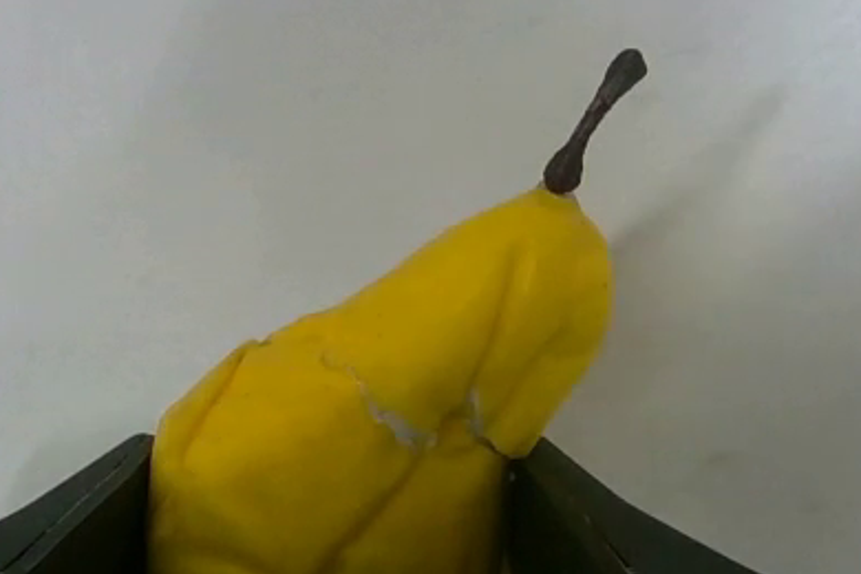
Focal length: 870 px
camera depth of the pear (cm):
11.0
